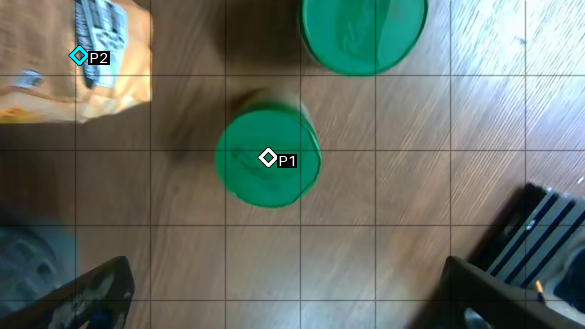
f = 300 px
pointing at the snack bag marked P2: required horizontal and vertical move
left: 11.9 cm and up: 5.8 cm
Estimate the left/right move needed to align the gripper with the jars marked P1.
left: 1.4 cm
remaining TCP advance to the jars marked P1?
9.6 cm
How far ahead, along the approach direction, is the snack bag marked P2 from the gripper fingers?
10.3 cm
